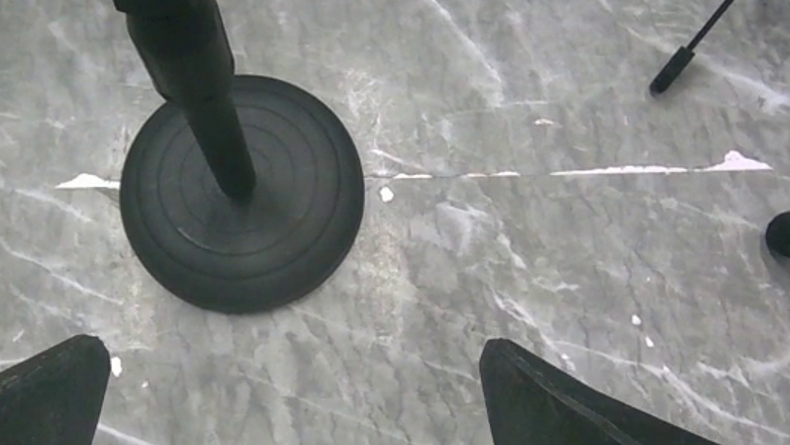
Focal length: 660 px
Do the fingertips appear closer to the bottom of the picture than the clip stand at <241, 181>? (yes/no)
yes
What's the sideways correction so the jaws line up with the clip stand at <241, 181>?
left by 2.4 centimetres
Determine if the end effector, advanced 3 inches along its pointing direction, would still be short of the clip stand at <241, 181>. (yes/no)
yes
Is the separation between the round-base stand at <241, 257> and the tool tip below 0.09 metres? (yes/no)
no
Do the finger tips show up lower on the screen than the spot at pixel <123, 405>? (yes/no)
no
